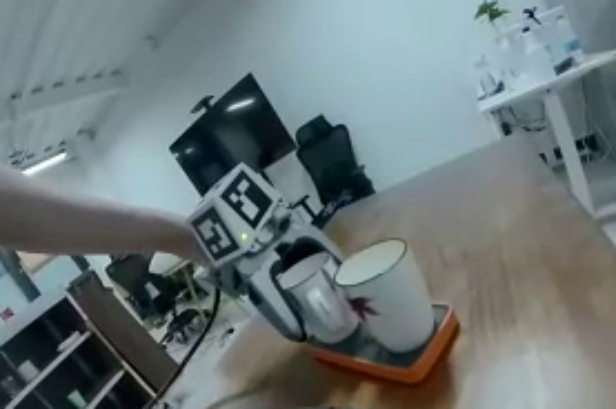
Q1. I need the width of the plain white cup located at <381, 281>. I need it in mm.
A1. ~61 millimetres

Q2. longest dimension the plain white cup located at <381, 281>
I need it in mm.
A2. ~101 millimetres

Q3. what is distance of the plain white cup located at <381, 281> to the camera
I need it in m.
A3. ~0.267 metres

